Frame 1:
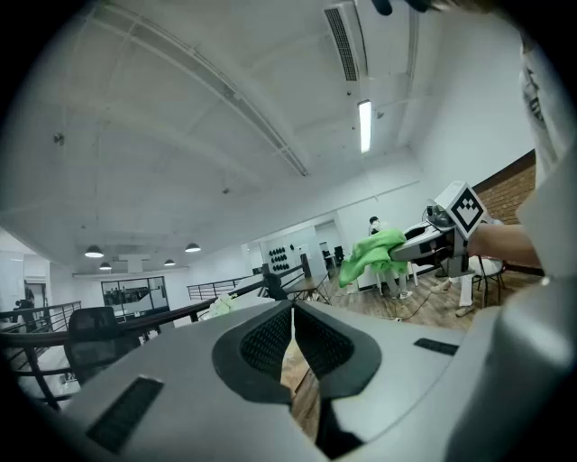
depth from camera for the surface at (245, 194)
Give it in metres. 4.12
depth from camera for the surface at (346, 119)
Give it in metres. 2.14
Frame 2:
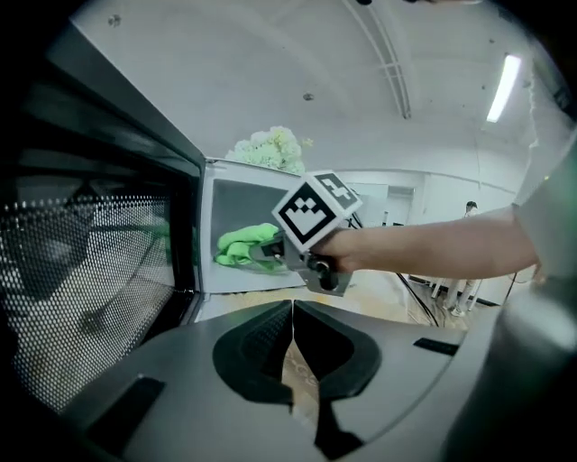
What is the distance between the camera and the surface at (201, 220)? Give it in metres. 0.19
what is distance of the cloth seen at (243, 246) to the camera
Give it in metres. 0.25
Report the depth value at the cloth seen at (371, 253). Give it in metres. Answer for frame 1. 0.23
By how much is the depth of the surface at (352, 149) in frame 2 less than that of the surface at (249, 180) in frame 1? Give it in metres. 0.75
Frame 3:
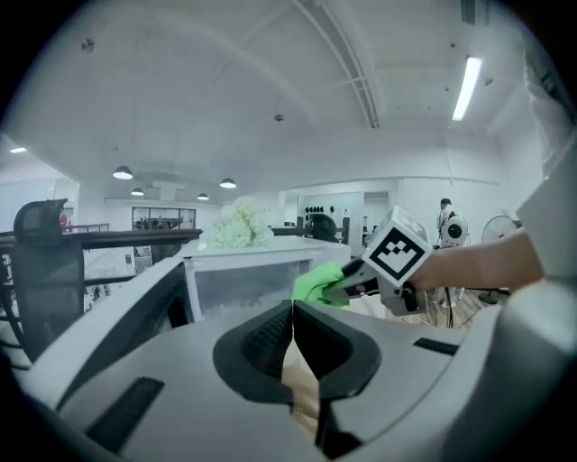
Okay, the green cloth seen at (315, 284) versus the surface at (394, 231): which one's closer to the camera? surface at (394, 231)
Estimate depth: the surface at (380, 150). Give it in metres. 2.46
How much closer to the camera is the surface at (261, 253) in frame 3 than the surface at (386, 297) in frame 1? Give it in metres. 1.93
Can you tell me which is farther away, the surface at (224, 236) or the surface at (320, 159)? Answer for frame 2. surface at (320, 159)
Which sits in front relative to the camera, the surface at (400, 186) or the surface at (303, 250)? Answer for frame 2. surface at (303, 250)
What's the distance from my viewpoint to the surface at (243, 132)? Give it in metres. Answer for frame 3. 2.94
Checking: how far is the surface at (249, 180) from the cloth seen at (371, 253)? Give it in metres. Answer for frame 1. 3.86
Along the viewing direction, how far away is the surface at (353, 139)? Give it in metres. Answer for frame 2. 2.75
